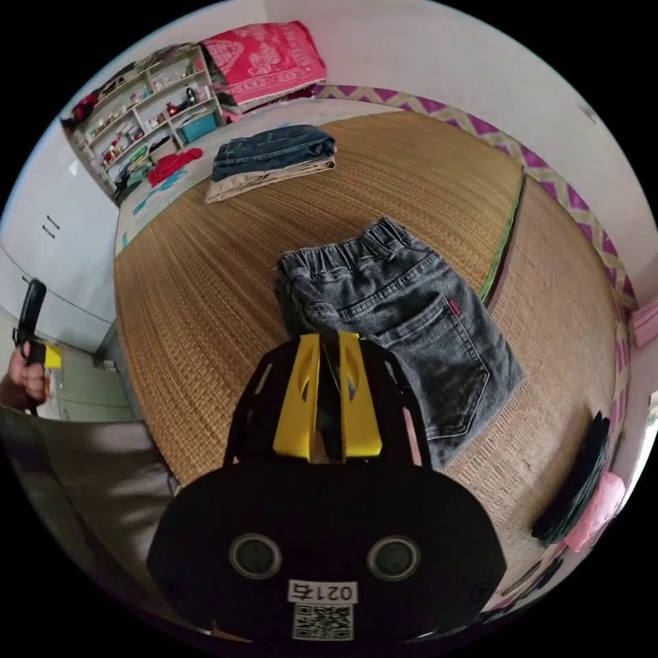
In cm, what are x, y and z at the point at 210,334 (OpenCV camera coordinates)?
(-25.3, -0.5, 36.1)

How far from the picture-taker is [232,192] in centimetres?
48.7

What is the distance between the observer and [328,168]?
1.663 feet

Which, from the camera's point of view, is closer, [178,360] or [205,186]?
[178,360]

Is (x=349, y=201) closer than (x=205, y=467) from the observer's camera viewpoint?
No

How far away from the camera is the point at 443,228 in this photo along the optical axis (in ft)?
1.381

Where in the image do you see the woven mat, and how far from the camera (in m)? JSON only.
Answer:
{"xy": [205, 288], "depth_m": 0.394}

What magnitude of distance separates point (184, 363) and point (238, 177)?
60.1 centimetres

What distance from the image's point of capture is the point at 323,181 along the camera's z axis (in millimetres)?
487

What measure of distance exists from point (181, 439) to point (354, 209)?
2.211 ft

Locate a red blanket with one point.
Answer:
[264,59]

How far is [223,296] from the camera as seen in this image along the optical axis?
0.381 m

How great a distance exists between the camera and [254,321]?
355 millimetres

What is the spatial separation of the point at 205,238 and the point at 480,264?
0.744 meters

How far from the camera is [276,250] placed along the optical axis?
0.404 metres

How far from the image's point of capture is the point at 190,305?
1.262 ft

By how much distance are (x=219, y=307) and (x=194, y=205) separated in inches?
20.16

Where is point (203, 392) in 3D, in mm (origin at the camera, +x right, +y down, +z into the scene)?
(-255, 109, 328)

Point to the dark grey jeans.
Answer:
(404, 314)
